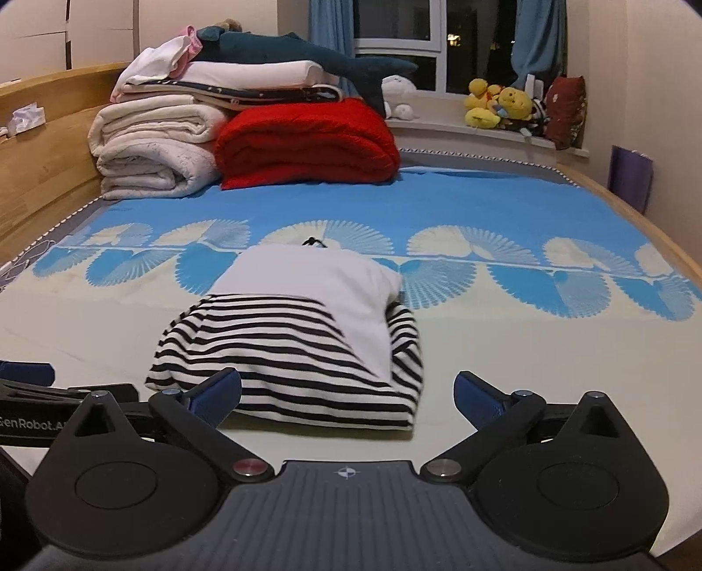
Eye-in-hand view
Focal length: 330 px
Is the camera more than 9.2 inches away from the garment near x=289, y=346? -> yes
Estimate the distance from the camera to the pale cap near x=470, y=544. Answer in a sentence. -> This image doesn't seem to have a pale cap in it.
